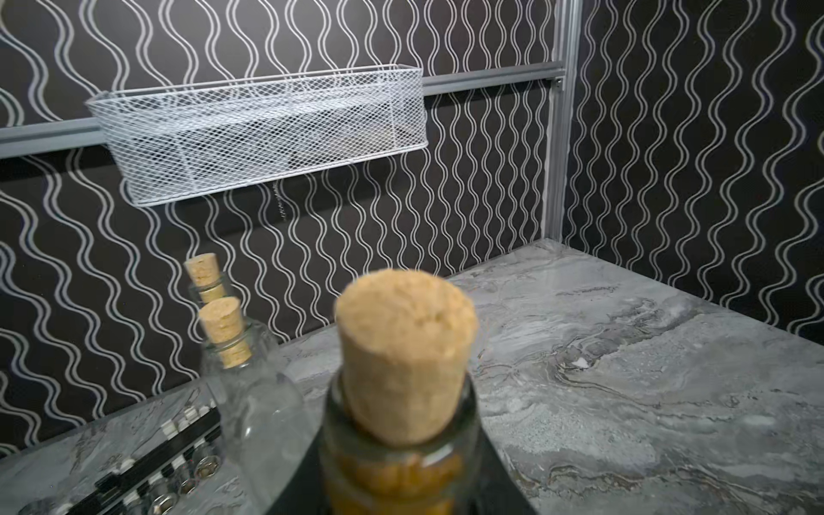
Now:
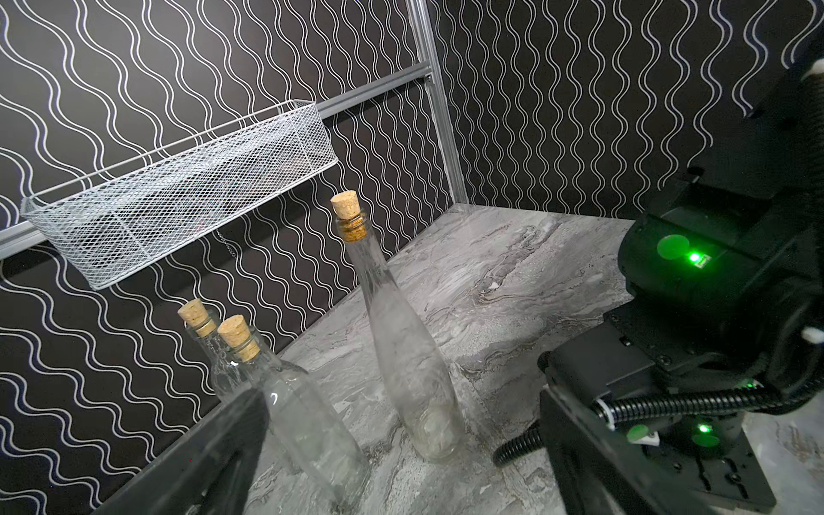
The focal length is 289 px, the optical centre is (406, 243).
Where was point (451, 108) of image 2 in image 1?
[575, 125]
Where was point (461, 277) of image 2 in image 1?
[536, 333]
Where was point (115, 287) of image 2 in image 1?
[165, 210]
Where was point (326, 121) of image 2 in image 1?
[426, 99]
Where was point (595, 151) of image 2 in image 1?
[794, 230]
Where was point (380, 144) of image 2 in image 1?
[478, 143]
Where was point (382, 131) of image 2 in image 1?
[485, 129]
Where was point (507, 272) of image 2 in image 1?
[604, 351]
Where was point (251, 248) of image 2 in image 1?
[309, 215]
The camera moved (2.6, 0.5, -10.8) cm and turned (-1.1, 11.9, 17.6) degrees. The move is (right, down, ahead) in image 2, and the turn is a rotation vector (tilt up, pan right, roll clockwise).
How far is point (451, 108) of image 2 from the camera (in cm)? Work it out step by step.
In image 1: (575, 125)
Lens distortion: small, but non-square pixels can throw off triangulation
Depth ≈ 87.6 cm
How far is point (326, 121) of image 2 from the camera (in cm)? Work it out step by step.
In image 1: (426, 99)
Lens distortion: small, but non-square pixels can throw off triangulation
Depth ≈ 67.8 cm
